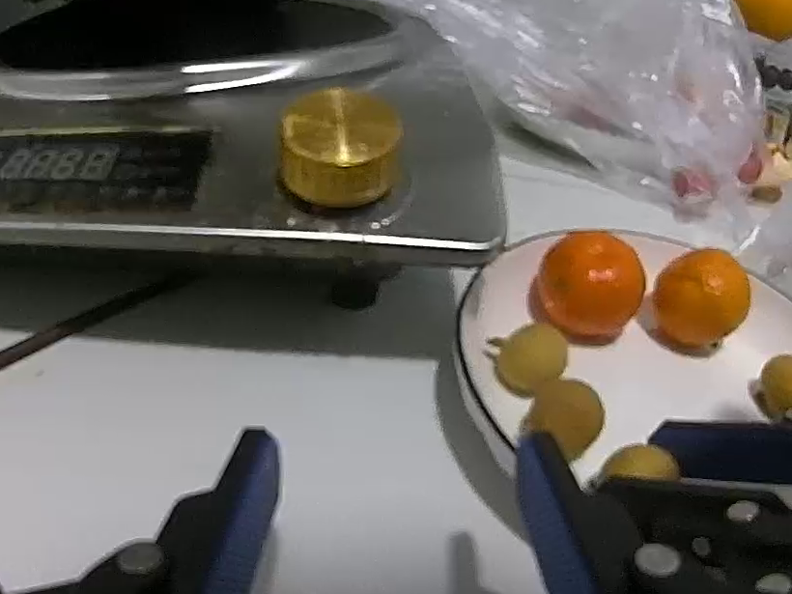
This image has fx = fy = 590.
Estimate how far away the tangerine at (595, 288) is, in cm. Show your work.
Physical span ~ 4.3 cm
Endpoints: (548, 249), (631, 318)
Apparent span = sqrt((631 - 548)**2 + (318 - 249)**2) = 108 px
Depth = focal length * physical span / apparent span = 590 * 4.3 / 108 = 23.5 cm
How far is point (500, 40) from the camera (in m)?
0.367
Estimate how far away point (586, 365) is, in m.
0.225
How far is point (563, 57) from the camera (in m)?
0.377
